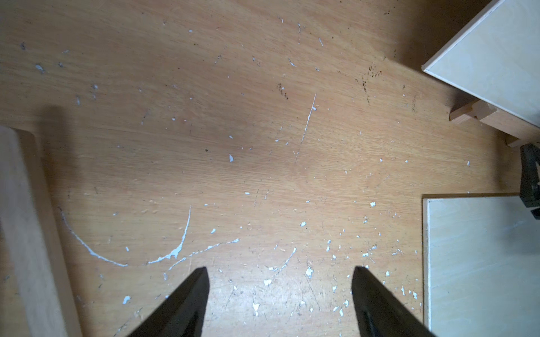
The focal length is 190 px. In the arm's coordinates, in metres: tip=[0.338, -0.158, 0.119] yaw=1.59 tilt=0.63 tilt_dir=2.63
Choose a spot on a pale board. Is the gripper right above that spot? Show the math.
Pale board: at (481, 233)
Where the gripper would land: (240, 228)
Gap right in the picture ≈ 0.396 m
Gap up in the picture ≈ -0.035 m
Picture right, in the arm's axes = (cos(yaw), sin(yaw)) = (cos(1.59), sin(1.59)) = (-0.019, 1.000)
Picture up, in the arm's axes = (-sin(yaw), cos(yaw)) = (-1.000, -0.019)
Move = gap right × picture right + gap up × picture up = 0.396 × (-0.019, 1.000) + (-0.035) × (-1.000, -0.019) = (0.027, 0.397) m
New position = tip + move = (0.338, -0.158) + (0.027, 0.397) = (0.365, 0.239) m
Distance to move = √(0.027² + 0.397²) = 0.398 m
Lined up (within 0.02 m)? 0.398 ≥ 0.02, so no
